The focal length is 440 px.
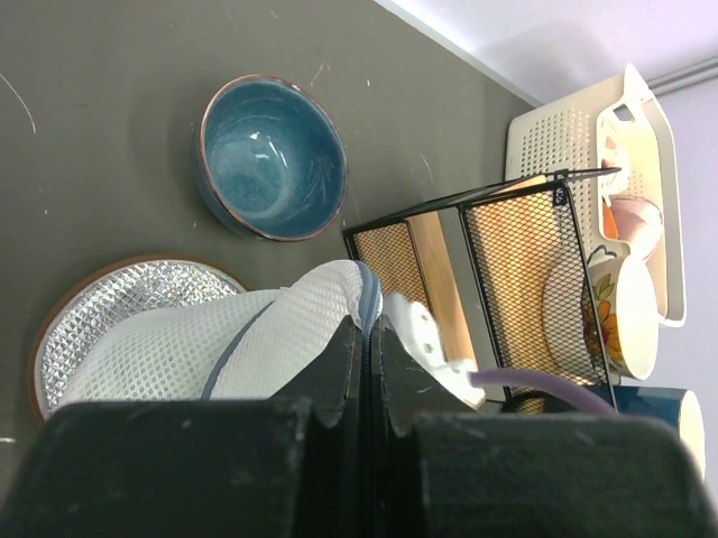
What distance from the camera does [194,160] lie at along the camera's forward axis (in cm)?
33.1

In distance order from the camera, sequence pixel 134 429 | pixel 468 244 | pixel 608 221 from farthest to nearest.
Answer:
pixel 608 221 > pixel 468 244 > pixel 134 429

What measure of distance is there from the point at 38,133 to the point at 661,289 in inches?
33.67

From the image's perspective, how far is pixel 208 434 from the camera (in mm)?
32

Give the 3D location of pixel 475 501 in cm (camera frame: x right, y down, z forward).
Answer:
(0.7, 1.6, 2.9)

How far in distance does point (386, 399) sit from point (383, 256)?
379 mm

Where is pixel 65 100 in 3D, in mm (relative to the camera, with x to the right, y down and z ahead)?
(-219, -124, 317)

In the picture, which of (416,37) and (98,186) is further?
(416,37)

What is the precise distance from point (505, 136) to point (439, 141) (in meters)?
0.20

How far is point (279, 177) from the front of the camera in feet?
1.39

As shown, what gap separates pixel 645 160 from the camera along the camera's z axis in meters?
0.79

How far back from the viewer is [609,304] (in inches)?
14.68

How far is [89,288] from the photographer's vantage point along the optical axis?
11.63 inches

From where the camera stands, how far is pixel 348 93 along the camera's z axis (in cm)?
51.4

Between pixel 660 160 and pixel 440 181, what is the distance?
0.46 metres

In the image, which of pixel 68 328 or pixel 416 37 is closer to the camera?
pixel 68 328

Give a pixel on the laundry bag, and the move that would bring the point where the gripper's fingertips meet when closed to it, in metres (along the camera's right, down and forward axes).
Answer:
(282, 325), offset (-0.036, 0.004, 0.035)

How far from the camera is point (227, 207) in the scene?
32.6 cm
